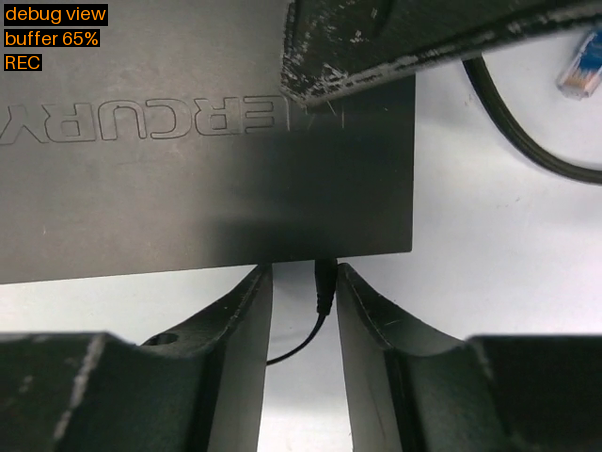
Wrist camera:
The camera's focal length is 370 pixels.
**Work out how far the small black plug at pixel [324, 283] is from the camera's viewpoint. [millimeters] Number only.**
149

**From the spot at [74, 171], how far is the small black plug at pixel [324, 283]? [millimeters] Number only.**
97

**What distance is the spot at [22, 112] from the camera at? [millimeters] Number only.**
112

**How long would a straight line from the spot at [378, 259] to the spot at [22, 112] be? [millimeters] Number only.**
138

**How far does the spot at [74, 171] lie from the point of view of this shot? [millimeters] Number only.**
117

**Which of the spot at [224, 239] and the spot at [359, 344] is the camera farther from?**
spot at [224, 239]

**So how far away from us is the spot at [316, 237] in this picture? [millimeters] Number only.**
130

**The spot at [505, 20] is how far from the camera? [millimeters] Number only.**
62

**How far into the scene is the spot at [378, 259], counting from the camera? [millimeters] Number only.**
161

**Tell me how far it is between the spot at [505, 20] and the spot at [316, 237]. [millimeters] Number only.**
84

